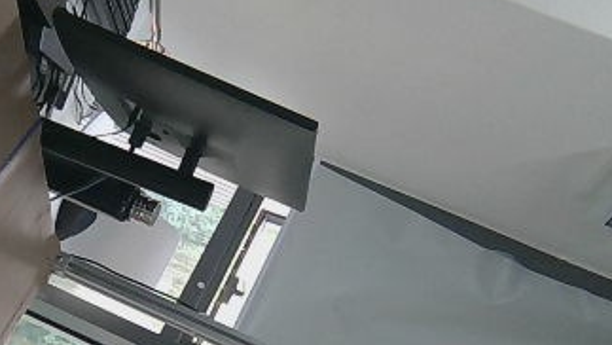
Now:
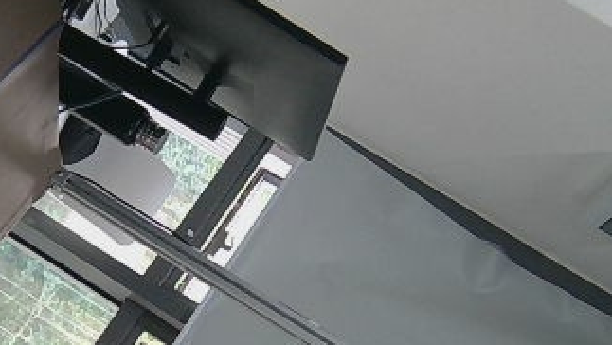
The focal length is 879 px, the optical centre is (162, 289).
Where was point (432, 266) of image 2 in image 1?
[446, 284]
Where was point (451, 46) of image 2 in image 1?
[430, 68]
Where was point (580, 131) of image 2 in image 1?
[571, 133]
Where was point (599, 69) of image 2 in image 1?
[579, 71]
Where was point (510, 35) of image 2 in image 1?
[486, 50]
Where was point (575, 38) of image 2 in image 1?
[550, 45]
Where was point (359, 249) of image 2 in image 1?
[369, 277]
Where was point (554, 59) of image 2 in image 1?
[533, 68]
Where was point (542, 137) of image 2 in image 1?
[534, 144]
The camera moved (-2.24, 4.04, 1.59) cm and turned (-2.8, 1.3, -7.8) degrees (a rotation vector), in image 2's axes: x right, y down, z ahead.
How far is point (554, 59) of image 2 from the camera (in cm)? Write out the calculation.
In image 1: (533, 68)
Lens distortion: small
With the camera's turn undone = (533, 68) rotated by (2.8, -1.3, 7.8) degrees = (544, 76)
Parallax in y = 76 − 59 = 17 px
Pixels from centre = 76 − 289 = -213 px
Depth = (focal length × move down − pixels from centre × move ahead) ÷ parallax = (879 × 4.04 − (-213) × 1.59) ÷ 17 = (3551.16 − (-338.67)) ÷ 17 = 3889.83 ÷ 17 = 228.8 cm
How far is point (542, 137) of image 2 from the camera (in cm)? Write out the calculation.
In image 1: (534, 144)
Lens distortion: small
With the camera's turn undone = (534, 144) rotated by (2.8, -1.3, 7.8) degrees = (533, 152)
Parallax in y = 152 − 137 = 15 px
Pixels from centre = 152 − 289 = -137 px
Depth = (focal length × move down − pixels from centre × move ahead) ÷ parallax = (879 × 4.04 − (-137) × 1.59) ÷ 15 = (3551.16 − (-217.83)) ÷ 15 = 3768.99 ÷ 15 = 251.3 cm
